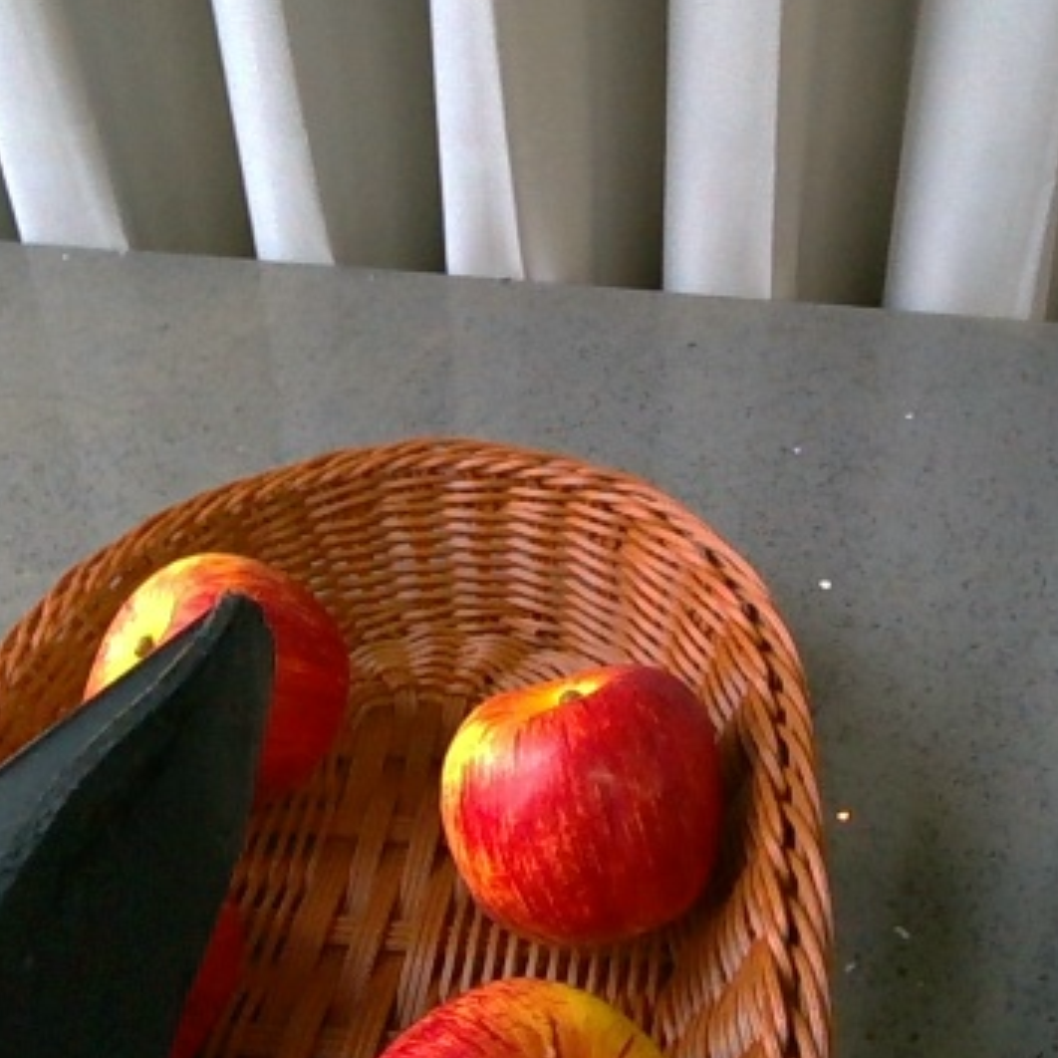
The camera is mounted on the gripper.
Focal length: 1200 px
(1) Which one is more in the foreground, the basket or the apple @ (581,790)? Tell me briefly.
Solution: The nearer to the camera, of the basket and the apple @ (581,790), is the apple.
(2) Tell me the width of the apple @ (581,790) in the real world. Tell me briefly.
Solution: The real width of the apple @ (581,790) is roughly 69 mm.
